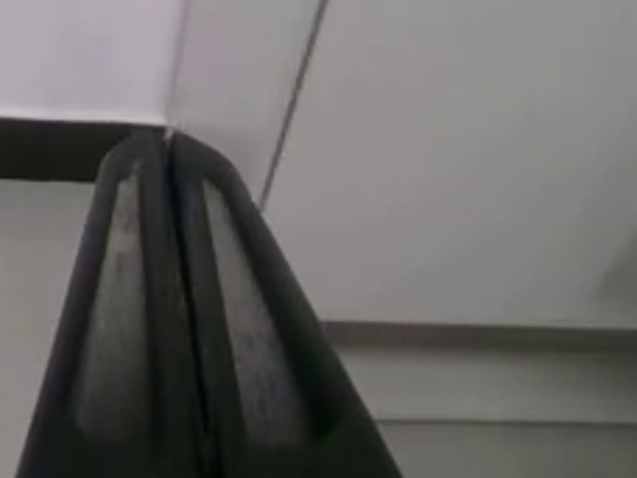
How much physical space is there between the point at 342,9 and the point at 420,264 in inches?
7.32

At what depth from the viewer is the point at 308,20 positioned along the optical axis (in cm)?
39.3

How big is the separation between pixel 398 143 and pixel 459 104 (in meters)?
0.033

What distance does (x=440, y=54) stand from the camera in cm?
42.1

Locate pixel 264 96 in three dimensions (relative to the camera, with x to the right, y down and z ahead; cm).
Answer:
(-2.8, -7.0, 45.2)

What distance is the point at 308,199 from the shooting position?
0.470m

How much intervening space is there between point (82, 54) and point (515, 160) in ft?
1.023

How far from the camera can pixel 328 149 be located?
448 mm

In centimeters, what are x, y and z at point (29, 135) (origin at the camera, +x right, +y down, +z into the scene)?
(-21.7, -7.8, 65.9)

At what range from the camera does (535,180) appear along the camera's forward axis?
1.642 feet

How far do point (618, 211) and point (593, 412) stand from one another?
0.234 metres

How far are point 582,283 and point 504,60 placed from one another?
0.631 ft

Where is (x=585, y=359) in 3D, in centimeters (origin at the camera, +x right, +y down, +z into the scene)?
(18.6, 8.6, 73.5)

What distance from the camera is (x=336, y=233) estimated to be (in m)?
0.496

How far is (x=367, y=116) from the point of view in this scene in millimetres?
437

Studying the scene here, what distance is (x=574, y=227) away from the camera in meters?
0.538

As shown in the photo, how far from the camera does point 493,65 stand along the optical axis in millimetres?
435

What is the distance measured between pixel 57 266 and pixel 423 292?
10.43 inches
